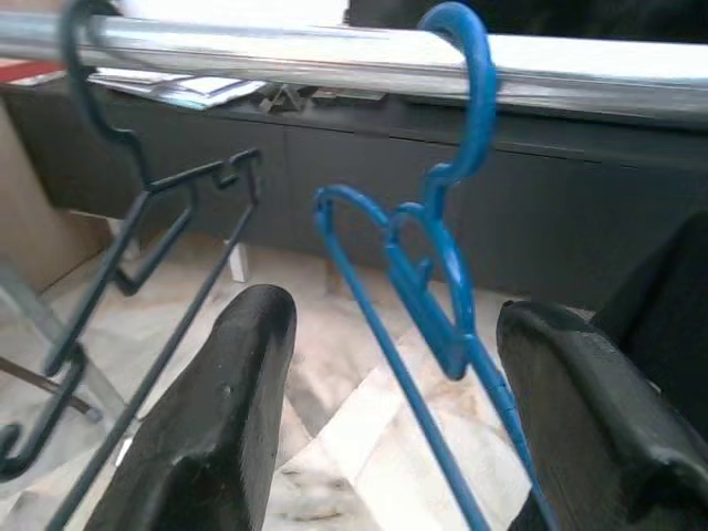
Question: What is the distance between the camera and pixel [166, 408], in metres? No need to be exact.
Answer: It's about 0.06 metres away.

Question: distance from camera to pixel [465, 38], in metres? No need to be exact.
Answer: 0.14 metres or so.

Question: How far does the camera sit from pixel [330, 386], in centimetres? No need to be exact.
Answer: It's about 107 centimetres away.

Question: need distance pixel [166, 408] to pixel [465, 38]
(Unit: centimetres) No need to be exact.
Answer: 13 centimetres

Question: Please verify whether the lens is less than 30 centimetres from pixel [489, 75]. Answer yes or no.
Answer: yes

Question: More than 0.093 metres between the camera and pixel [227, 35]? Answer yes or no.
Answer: yes

